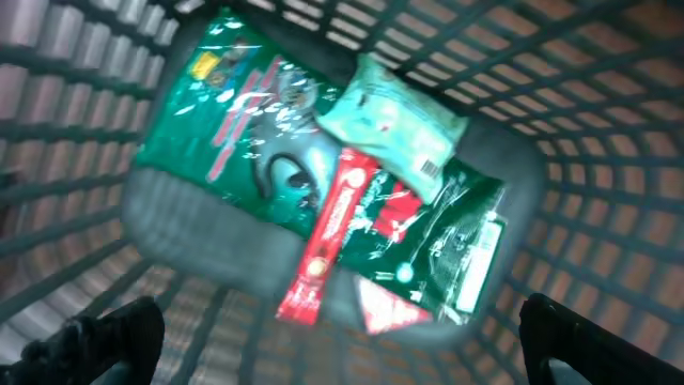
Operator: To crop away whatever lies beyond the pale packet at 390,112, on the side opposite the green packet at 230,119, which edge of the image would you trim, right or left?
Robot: right
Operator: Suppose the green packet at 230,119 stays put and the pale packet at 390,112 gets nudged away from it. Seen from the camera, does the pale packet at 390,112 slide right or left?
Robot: right
